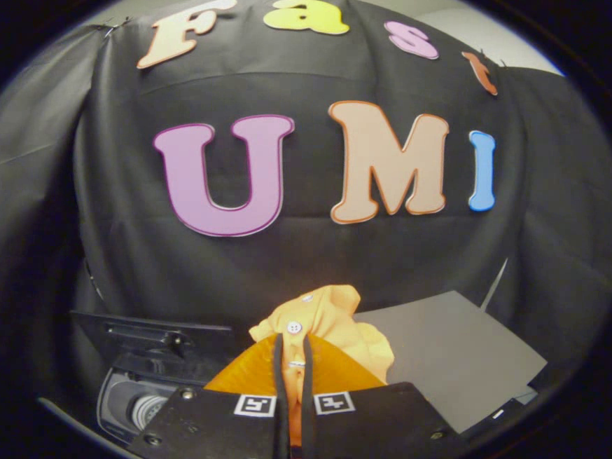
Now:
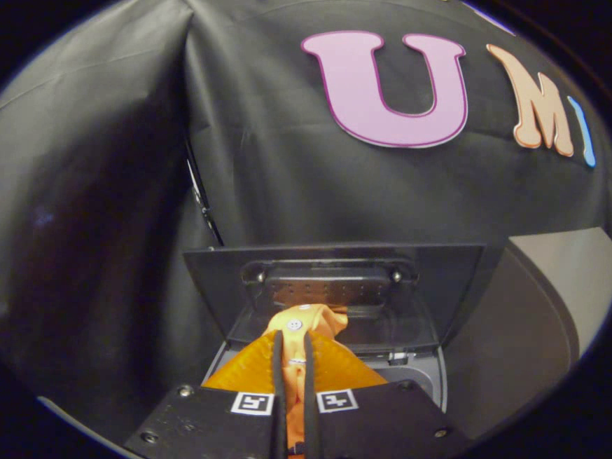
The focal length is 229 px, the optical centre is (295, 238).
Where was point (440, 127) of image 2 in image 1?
[257, 217]
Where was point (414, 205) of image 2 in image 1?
[241, 281]
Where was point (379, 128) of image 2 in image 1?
[207, 221]
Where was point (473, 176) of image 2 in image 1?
[295, 254]
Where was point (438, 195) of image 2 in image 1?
[262, 272]
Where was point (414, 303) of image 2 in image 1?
[207, 361]
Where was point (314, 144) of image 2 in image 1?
[162, 233]
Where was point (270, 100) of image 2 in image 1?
[132, 196]
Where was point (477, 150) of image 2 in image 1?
[295, 233]
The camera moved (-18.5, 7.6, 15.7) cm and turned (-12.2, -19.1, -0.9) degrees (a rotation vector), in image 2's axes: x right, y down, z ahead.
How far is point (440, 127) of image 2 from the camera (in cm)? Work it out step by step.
In image 1: (257, 217)
Lens distortion: too large to triangulate
Estimated depth ≈ 31.9 cm
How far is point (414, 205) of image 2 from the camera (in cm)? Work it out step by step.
In image 1: (241, 281)
Lens distortion: too large to triangulate
Estimated depth ≈ 41.7 cm
